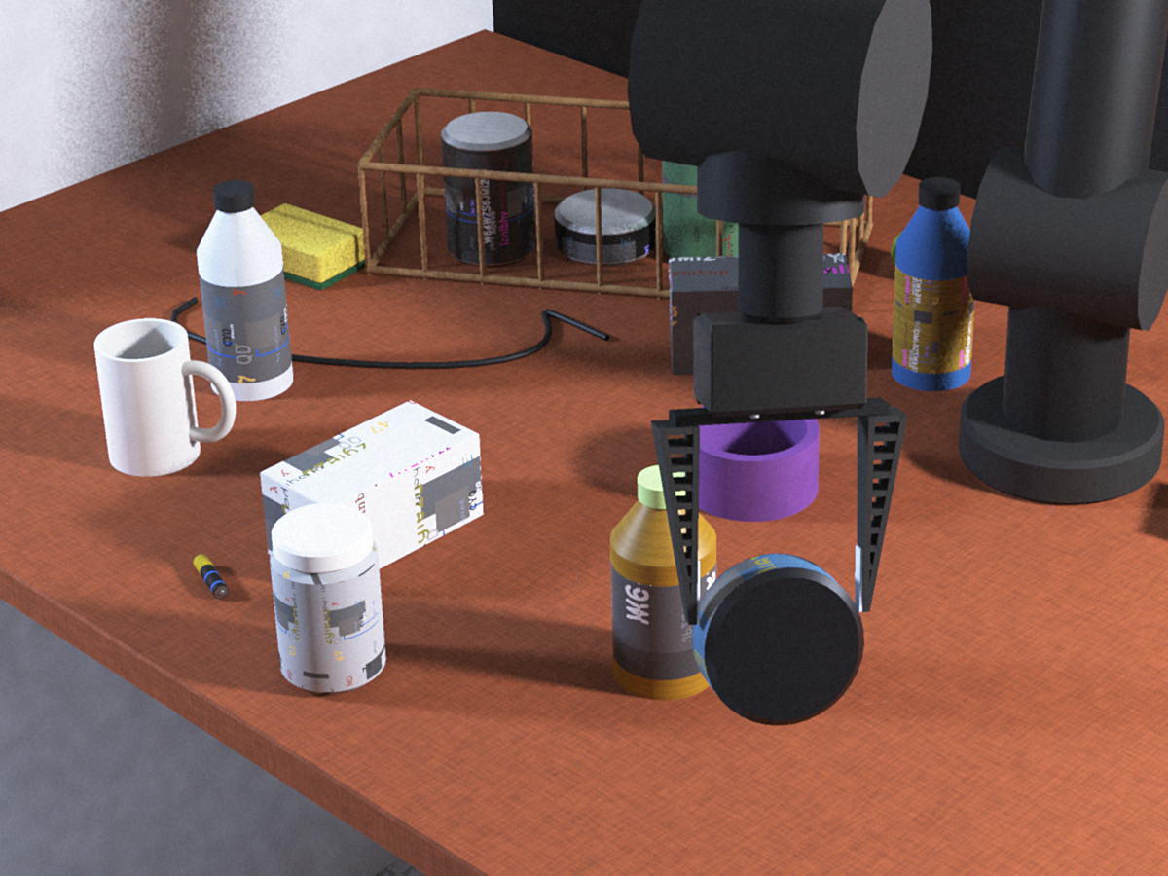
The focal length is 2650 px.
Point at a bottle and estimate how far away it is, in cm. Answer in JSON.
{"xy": [933, 293], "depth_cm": 193.4}
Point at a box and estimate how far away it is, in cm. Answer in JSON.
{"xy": [386, 479], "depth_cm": 175.5}
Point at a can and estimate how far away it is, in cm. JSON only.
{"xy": [617, 227], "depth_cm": 215.6}
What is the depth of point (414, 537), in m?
1.793
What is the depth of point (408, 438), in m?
1.801
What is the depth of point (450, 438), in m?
1.800
